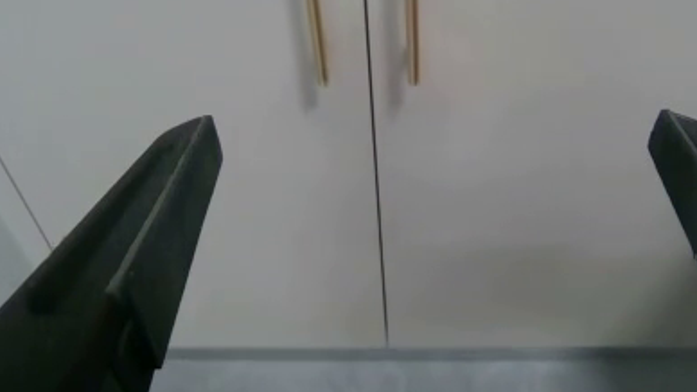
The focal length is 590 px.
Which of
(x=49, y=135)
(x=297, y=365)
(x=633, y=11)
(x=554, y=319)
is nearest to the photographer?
(x=633, y=11)

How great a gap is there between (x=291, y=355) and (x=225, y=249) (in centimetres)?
31.1

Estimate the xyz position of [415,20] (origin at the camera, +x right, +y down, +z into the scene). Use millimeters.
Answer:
(57, -147, 477)

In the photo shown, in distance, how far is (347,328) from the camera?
83.5 centimetres

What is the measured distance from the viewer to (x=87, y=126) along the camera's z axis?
59.9 cm

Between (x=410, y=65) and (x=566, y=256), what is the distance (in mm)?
355

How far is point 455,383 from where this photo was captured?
36.22 inches

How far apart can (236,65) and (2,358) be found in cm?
49.7

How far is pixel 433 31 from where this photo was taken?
509 millimetres

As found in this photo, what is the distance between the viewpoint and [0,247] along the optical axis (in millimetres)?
696

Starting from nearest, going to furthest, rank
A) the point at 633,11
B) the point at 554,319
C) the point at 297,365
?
1. the point at 633,11
2. the point at 554,319
3. the point at 297,365

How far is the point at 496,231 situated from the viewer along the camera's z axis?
26.89 inches

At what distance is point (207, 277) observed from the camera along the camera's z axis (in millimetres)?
760

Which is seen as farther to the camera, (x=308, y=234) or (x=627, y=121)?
(x=308, y=234)

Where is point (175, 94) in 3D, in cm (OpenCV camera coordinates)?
(-16.7, -9.9, 57.0)

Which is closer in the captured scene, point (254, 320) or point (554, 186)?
point (554, 186)

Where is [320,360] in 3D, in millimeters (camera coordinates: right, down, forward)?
(-44, 266, 963)

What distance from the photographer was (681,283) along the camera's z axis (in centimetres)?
73.7

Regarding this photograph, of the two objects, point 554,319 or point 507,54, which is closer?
point 507,54

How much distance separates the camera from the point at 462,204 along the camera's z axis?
65.6 centimetres

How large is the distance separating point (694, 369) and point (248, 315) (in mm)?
702

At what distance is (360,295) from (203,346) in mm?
255

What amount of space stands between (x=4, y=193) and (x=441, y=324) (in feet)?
1.850
